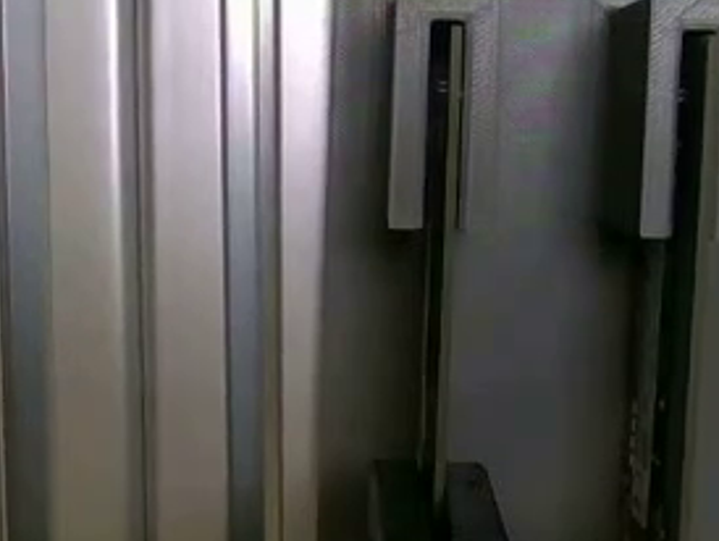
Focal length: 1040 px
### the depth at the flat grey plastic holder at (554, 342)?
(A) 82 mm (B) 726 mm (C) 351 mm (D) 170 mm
D

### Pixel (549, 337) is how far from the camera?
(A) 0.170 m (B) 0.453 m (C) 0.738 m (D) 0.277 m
A

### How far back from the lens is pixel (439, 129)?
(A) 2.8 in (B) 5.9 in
B

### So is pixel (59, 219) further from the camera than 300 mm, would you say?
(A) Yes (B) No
B

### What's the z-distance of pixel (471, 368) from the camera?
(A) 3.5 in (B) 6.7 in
B

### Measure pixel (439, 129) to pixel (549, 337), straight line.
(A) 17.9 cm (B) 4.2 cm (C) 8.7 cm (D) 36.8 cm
B

